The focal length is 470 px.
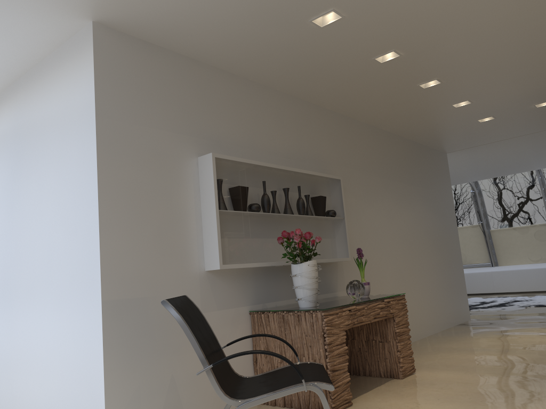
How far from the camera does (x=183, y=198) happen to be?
367 centimetres

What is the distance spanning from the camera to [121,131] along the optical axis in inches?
132

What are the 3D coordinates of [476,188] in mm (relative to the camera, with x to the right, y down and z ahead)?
(5545, -429, 12890)

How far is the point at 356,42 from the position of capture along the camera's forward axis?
3.97 metres

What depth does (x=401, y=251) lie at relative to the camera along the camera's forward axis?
21.0 feet

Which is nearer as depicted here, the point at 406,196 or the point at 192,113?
the point at 192,113

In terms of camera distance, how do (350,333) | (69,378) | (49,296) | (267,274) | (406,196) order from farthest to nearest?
(406,196) → (350,333) → (267,274) → (49,296) → (69,378)

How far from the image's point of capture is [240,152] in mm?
4257

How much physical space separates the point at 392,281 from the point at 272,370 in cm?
331

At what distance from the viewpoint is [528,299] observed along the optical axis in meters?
10.6

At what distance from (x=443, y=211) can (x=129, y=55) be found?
5960mm

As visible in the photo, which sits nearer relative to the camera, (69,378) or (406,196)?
(69,378)

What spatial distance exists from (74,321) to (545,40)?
4.54 meters

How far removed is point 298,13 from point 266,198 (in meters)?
1.55

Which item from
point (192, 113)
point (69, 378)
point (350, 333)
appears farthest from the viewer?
point (350, 333)

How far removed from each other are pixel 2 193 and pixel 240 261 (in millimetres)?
2229

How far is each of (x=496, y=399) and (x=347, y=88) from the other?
316 centimetres

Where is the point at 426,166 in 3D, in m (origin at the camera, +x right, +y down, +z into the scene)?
(2.46, -0.61, 7.58)

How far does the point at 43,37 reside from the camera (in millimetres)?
3462

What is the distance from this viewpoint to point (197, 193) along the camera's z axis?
3793mm

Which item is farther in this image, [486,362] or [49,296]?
[486,362]

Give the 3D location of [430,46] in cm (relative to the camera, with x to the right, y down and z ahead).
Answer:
(139, -139, 416)

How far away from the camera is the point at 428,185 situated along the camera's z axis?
752cm
